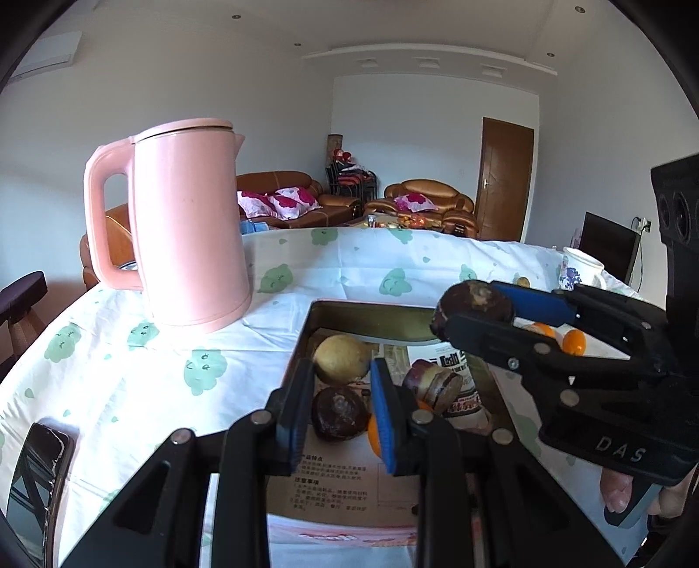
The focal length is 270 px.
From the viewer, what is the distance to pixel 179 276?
238 mm

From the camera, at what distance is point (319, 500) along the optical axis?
0.126m

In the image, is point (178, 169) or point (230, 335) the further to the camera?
point (230, 335)

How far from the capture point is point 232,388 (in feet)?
0.664

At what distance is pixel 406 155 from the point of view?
3.838m

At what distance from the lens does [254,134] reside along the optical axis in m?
2.692

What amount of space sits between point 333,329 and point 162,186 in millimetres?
226

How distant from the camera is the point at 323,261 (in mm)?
403

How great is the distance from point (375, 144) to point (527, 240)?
2.961 m

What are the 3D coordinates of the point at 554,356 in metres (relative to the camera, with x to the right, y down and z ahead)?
(0.077, 0.021, 0.072)

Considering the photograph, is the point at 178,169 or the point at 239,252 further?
the point at 239,252

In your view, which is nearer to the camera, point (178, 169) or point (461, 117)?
point (178, 169)

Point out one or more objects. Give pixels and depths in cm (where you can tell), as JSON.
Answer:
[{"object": "tall pink kettle", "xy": [192, 223], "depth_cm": 22.4}, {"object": "yellowish fruit", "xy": [343, 358], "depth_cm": 11.9}, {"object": "dark phone", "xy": [39, 476]}, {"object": "dark round fruit", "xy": [338, 413], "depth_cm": 16.3}, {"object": "metal box", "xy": [362, 306], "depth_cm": 25.7}, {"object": "patterned mug", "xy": [579, 269]}]

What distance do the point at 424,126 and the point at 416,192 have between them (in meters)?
1.269

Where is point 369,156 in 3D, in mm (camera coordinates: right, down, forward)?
(467, -2434, 4084)

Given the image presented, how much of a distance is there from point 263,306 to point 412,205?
3397mm

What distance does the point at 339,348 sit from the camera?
0.396 ft

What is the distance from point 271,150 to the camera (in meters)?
3.043
